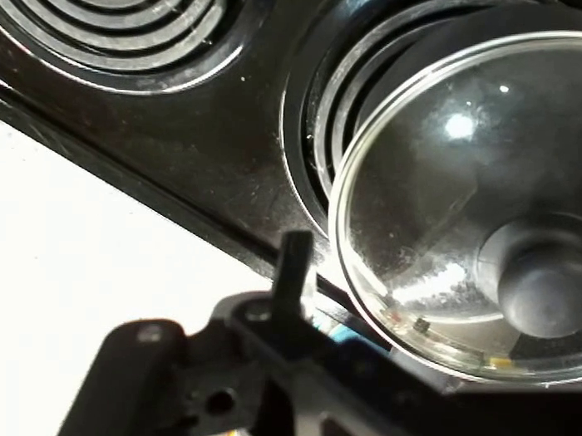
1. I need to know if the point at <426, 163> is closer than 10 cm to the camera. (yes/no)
No.
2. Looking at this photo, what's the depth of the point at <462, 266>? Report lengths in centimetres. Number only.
30
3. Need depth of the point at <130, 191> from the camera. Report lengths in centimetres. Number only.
42
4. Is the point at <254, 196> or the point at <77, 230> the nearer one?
point at <254, 196>
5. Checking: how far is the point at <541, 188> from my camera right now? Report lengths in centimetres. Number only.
27
